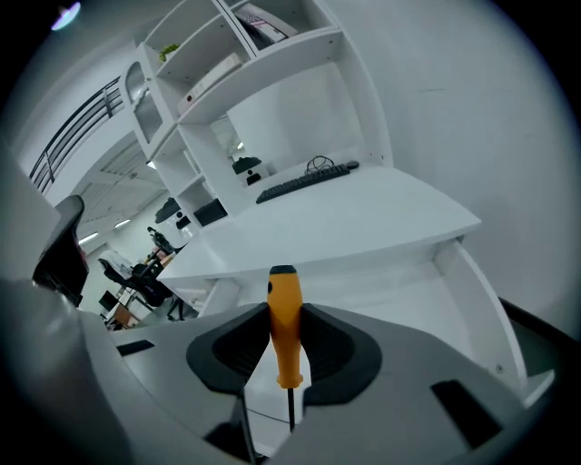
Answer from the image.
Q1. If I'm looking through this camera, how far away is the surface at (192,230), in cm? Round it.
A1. 101cm

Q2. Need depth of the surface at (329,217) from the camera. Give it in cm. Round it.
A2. 30cm

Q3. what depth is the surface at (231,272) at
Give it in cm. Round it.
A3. 28cm

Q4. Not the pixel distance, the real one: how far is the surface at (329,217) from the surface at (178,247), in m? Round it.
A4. 1.26m

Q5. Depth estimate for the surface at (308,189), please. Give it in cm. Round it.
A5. 50cm

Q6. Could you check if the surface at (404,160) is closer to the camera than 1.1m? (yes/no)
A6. yes

